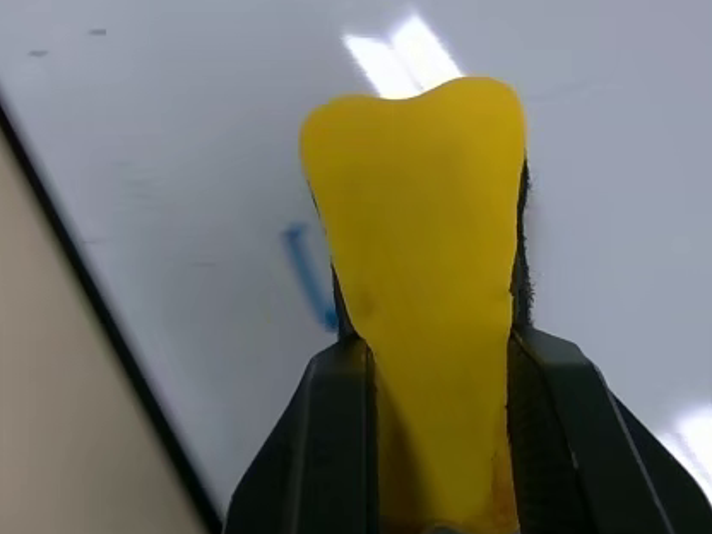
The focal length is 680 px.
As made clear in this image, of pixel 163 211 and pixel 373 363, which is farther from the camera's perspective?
pixel 163 211

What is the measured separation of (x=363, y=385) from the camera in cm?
7.9

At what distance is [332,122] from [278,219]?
0.04 metres

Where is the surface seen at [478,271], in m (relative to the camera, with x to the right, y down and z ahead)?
(0.017, 0.001, 0.096)

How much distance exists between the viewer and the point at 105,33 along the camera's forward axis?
0.15 meters

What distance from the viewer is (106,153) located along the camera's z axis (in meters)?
0.15

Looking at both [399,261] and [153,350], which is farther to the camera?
[153,350]

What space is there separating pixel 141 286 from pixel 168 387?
2.2 cm

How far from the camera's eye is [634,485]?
0.211 feet

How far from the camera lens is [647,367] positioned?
120 mm

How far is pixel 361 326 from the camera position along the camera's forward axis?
3.73 inches

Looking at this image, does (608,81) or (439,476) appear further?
(608,81)

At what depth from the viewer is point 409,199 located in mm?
97

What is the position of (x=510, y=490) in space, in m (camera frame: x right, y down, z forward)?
(0.021, 0.031, 0.091)

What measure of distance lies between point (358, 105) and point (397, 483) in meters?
0.06

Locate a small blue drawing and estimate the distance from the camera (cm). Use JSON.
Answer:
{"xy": [300, 274], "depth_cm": 13.3}

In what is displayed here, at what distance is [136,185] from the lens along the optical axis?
0.14m

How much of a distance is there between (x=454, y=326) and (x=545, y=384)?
0.76 inches
